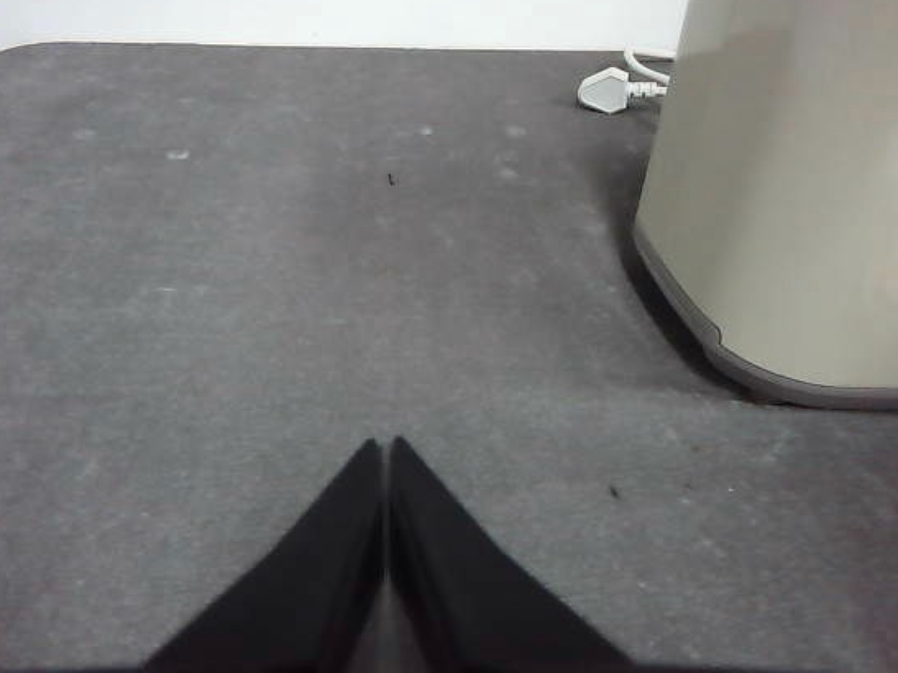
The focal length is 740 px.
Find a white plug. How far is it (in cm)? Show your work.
Location: (606, 91)
Opposite edges: (613, 68), (627, 105)
Apparent size = √((627 − 613)² + (105 − 68)²) = 40 px
Real size ≈ 3.0 cm
Distance = focal length × real size / apparent size = 740 × 3.0 / 40 = 55.5 cm
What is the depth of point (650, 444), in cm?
29.0
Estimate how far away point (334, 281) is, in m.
0.379
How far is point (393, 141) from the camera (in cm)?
52.9
